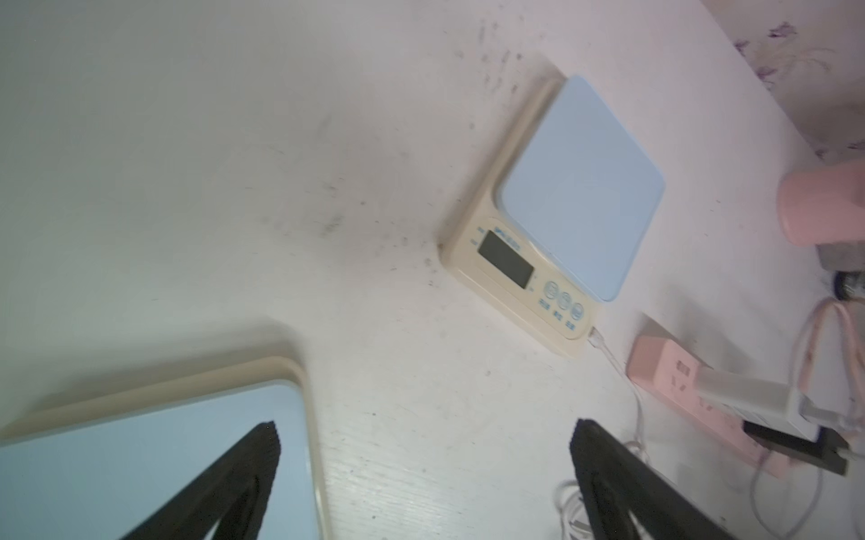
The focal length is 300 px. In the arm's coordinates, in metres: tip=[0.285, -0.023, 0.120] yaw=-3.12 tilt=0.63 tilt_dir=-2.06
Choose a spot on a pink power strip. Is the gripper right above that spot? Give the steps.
Pink power strip: pixel (662, 366)
Where the gripper would land: (370, 359)
Error right in the image ≈ 0.246 m
Error up in the image ≈ -0.019 m
Image right, in the arm's axes = (cos(yaw), sin(yaw)) = (cos(-3.12), sin(-3.12)) = (-1.000, -0.022)
Image up, in the arm's axes = (-sin(yaw), cos(yaw)) = (0.022, -1.000)
Move = error right · image right + error up · image up = 0.246 · (-1.000, -0.022) + (-0.019) · (0.022, -1.000) = (-0.246, 0.014) m
Target = tip + move = (0.285, -0.023) + (-0.246, 0.014) = (0.039, -0.009) m
Distance to move = √((-0.246)² + 0.014²) = 0.246 m
Lined up (within 0.02 m)? 0.246 ≥ 0.02, so no
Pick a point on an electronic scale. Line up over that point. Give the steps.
Electronic scale: pixel (542, 246)
Where the gripper would land: (370, 359)
Error right in the image ≈ 0.117 m
Error up in the image ≈ 0.071 m
Image right, in the arm's axes = (cos(yaw), sin(yaw)) = (cos(-3.12), sin(-3.12)) = (-1.000, -0.022)
Image up, in the arm's axes = (-sin(yaw), cos(yaw)) = (0.022, -1.000)
Move = error right · image right + error up · image up = 0.117 · (-1.000, -0.022) + 0.071 · (0.022, -1.000) = (-0.115, -0.074) m
Target = tip + move = (0.285, -0.023) + (-0.115, -0.074) = (0.170, -0.097) m
Distance to move = √((-0.115)² + (-0.074)²) = 0.137 m
Already lined up (within 0.02 m)? 0.137 ≥ 0.02, so no
